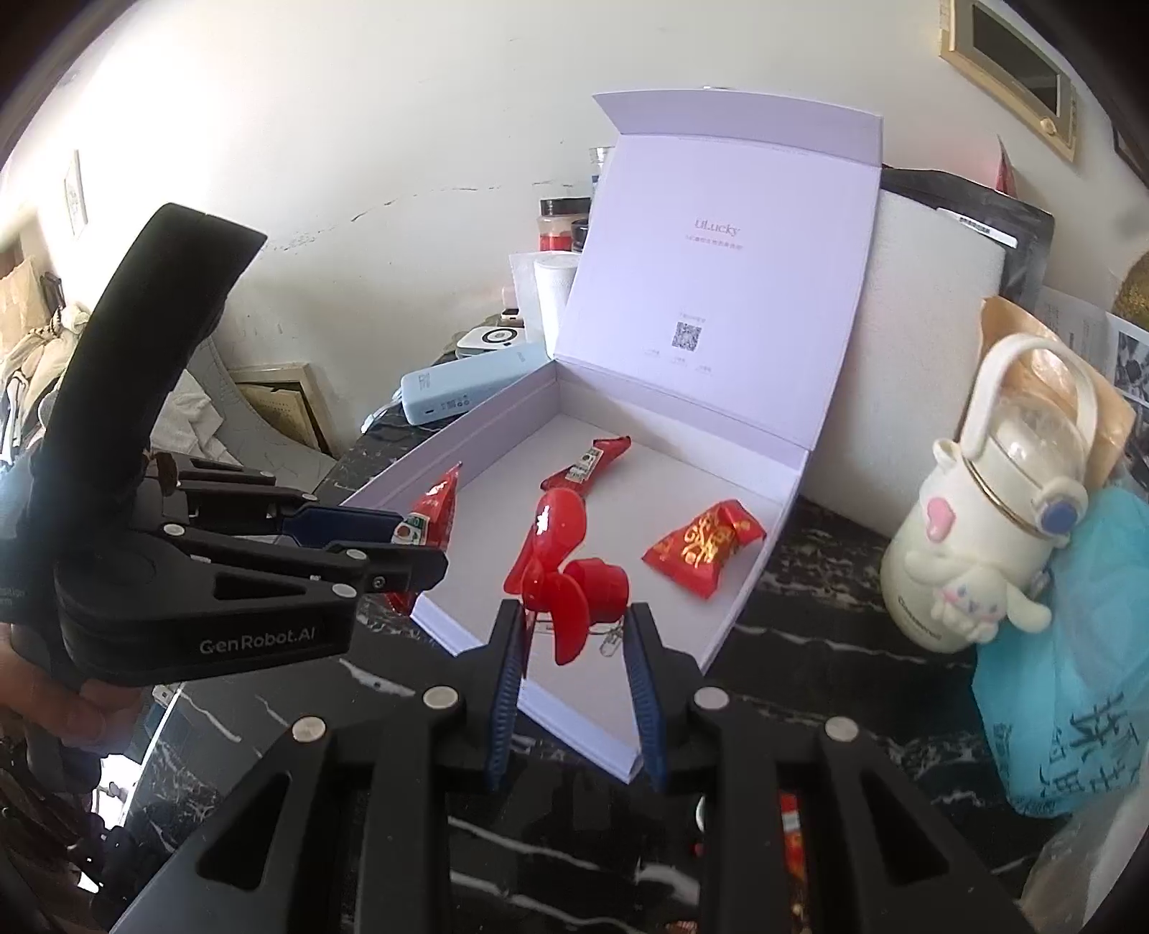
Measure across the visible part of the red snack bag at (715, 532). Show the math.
True size ≈ 6.3 cm
Edge pixels: (673, 580), (740, 504)
Size in pixels = √((740 - 673)² + (580 - 504)²) = 101 px
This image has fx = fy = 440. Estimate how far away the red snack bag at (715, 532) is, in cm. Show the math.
Depth = focal length · true size / size in pixels = 440 · 6.3 / 101 = 27.4 cm
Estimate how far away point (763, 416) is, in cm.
27.9
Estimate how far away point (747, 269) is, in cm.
26.4
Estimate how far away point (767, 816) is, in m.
0.048
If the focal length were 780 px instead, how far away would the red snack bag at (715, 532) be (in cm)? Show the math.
Depth = focal length · true size / size in pixels = 780 · 6.3 / 101 = 48.7 cm
